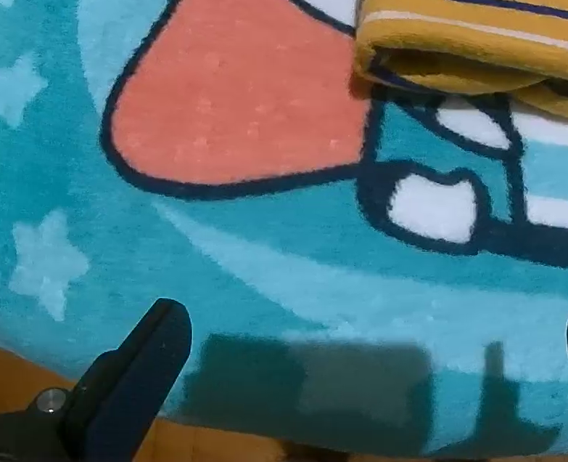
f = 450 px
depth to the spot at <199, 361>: 180 mm
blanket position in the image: <24, 121>
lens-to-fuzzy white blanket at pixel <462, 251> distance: not visible
